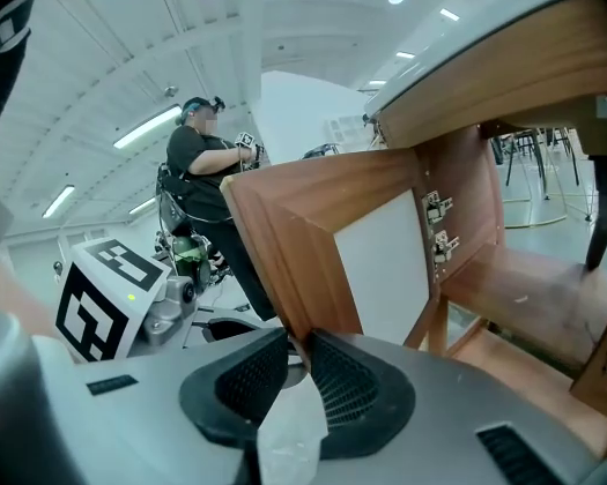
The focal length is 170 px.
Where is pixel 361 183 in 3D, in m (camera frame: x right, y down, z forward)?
(0.049, -0.050, 0.139)

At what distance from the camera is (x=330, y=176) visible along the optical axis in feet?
0.408

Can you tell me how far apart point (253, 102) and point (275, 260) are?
3.585m

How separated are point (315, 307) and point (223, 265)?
3.013m

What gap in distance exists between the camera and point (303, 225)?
11.1 cm

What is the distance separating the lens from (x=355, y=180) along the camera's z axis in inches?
5.37

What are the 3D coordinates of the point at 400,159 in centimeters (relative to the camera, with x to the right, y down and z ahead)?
(11.7, -9.9, 18.4)

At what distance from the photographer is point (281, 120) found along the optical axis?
3.038 metres

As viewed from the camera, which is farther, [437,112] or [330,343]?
[437,112]

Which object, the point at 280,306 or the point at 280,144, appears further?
the point at 280,144

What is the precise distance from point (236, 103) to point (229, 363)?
12.921ft

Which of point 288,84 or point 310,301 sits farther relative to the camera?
point 288,84

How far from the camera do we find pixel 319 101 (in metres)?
3.295

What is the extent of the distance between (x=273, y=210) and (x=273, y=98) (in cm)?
412.0

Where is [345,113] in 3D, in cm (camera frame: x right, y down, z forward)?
(97.5, -298.2, 346.9)

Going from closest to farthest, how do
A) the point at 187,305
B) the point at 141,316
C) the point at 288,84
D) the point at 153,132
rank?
the point at 141,316 < the point at 187,305 < the point at 153,132 < the point at 288,84

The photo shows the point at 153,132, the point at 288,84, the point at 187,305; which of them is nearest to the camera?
the point at 187,305

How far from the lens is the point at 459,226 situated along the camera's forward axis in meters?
0.275

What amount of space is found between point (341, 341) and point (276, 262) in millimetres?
57

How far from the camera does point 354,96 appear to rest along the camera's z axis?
3533mm

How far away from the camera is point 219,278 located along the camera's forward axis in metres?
2.555

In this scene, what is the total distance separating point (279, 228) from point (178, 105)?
2978 mm

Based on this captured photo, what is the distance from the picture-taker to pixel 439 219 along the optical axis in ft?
0.847
